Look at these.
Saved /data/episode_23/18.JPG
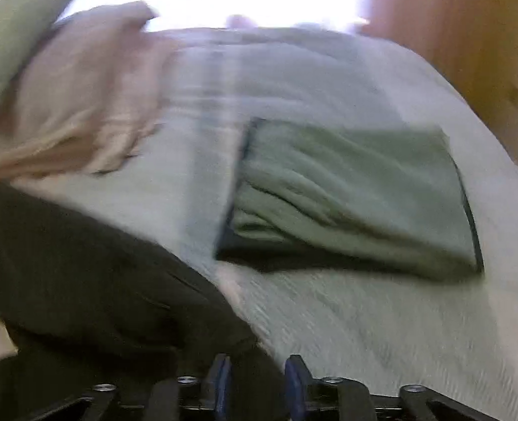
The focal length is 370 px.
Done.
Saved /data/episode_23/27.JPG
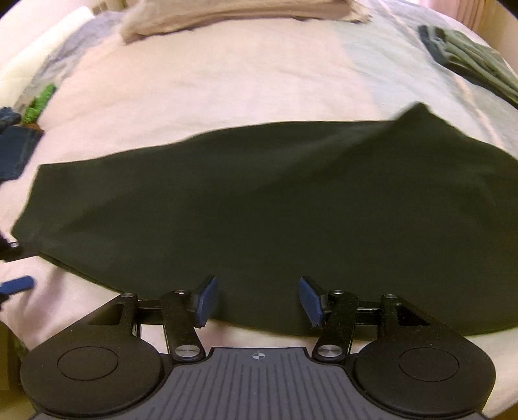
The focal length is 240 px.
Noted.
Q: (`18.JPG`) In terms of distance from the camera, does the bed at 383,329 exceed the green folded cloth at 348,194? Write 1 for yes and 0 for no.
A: 0
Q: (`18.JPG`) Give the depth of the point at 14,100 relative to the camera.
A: 49.6cm.
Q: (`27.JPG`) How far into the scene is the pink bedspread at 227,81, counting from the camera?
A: 32.5cm.
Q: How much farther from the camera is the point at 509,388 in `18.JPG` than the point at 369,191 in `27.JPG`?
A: 8.4cm.
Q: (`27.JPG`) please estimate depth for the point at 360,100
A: 26.7cm.
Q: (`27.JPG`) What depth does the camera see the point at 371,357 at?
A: 5.1cm.
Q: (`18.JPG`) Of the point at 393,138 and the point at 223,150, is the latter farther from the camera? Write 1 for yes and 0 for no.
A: 1
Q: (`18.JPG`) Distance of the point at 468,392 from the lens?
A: 28.2cm.
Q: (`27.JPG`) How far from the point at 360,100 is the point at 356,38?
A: 27.8cm.
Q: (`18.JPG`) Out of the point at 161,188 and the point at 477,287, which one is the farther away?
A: The point at 161,188.
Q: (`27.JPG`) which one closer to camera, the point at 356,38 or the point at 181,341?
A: The point at 181,341.
